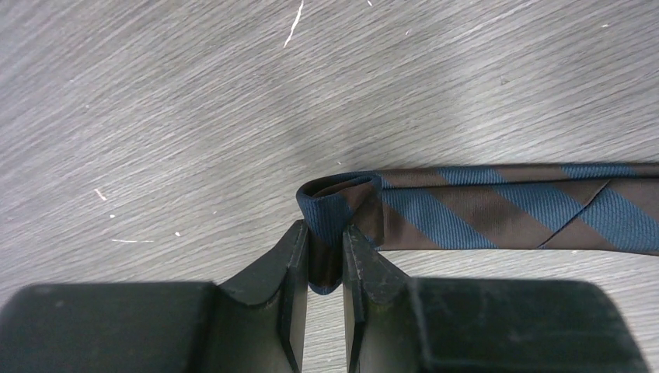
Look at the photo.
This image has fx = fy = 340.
teleop check: sideways distance from claw to the fabric at (543, 206) (m)? Leave out the unit. Count right as positive.
0.111
Ignoring left-right and up-down, how far ahead of the fingers along the approach axis is the fabric at (543, 206) (m)? Leave out the unit.
0.018
